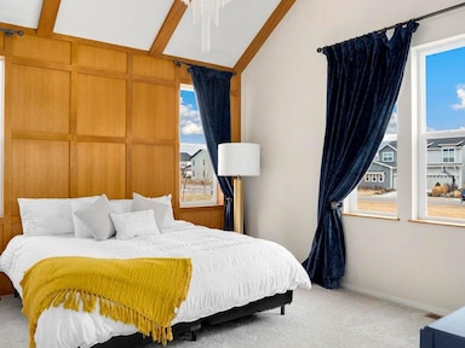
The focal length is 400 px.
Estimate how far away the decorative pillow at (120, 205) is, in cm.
412.1
